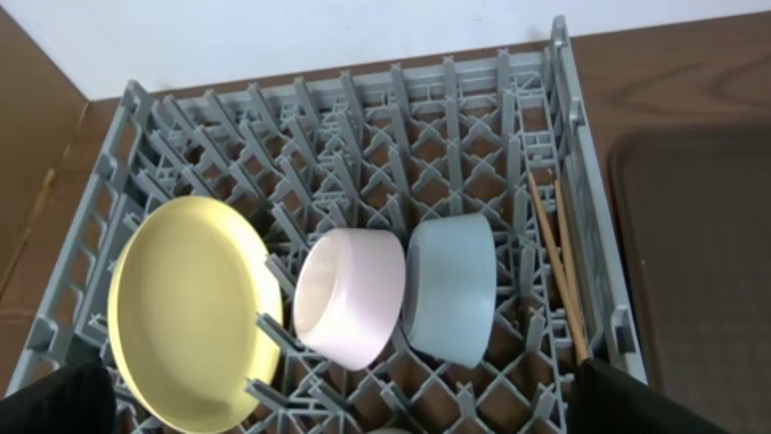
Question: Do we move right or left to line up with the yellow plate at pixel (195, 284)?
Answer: left

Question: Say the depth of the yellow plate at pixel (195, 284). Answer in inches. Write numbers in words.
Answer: seventeen inches

